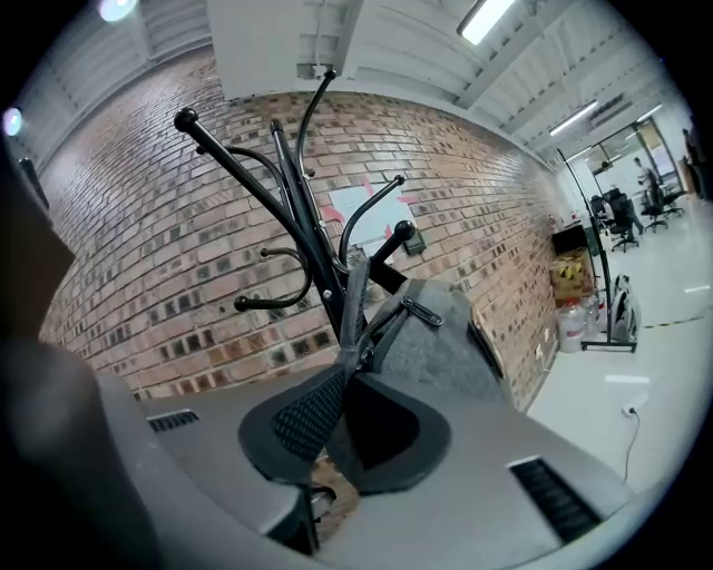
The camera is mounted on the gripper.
**How far does point (300,336) sit from point (475,207) (mm)?**
It comes to 1038 millimetres.

**Which of point (475,207) and point (338,237) is at the front, depth-wise?**
Point (338,237) sits closer.

**Estimate depth: point (324,134). I need it in mm.**
I'd say 569 millimetres.

**Has point (451,141) got more than 400 millimetres of space between it and the camera?**
yes

